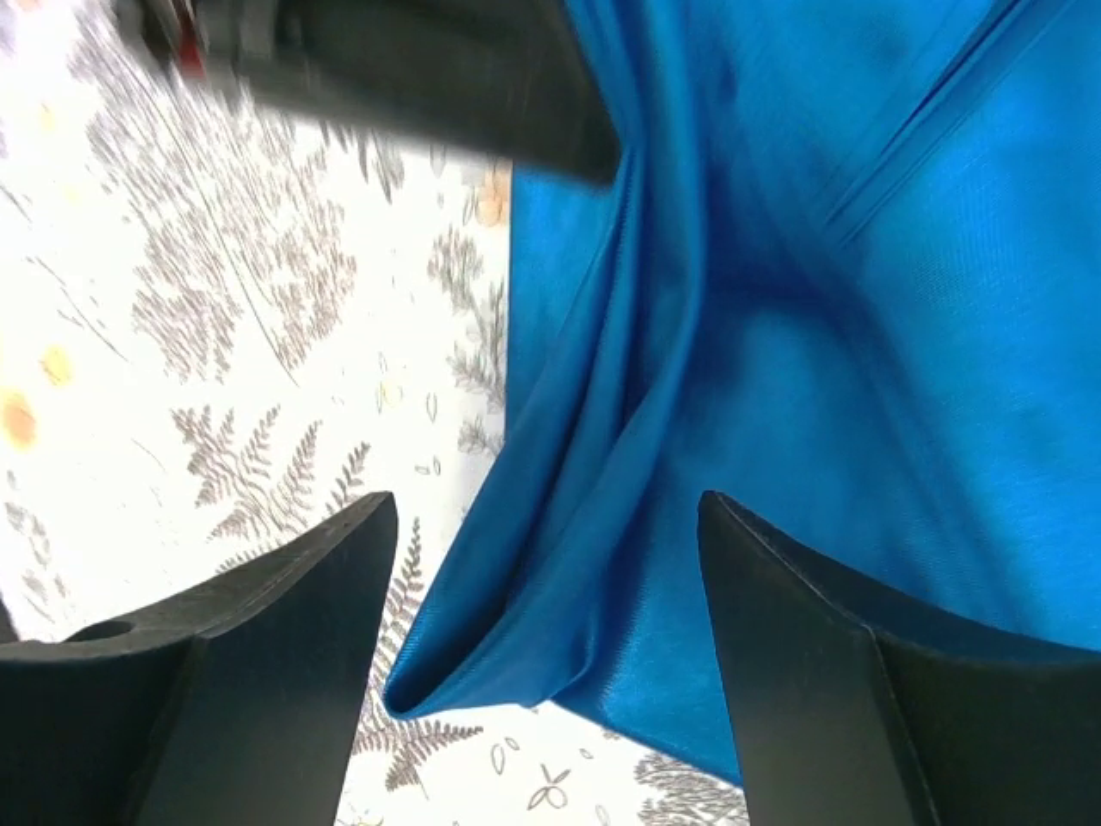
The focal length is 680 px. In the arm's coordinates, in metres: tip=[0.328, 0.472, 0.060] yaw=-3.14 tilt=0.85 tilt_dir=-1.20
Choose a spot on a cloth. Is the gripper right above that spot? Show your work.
Cloth: at (819, 310)
Where the gripper would land: (577, 490)
Error right in the image ≈ 0.054 m
Error up in the image ≈ 0.044 m
Image right, in the arm's axes = (cos(yaw), sin(yaw)) = (cos(-3.14), sin(-3.14)) = (-1.000, -0.002)
Image up, in the arm's axes = (-sin(yaw), cos(yaw)) = (0.002, -1.000)
Move = error right × image right + error up × image up = 0.054 × (-1.000, -0.002) + 0.044 × (0.002, -1.000) = (-0.054, -0.044) m
Goal = tip + move = (0.328, 0.472) + (-0.054, -0.044) = (0.274, 0.428) m
Distance to move = √((-0.054)² + (-0.044)²) = 0.070 m
Lined up (within 0.02 m)? 0.070 ≥ 0.02, so no
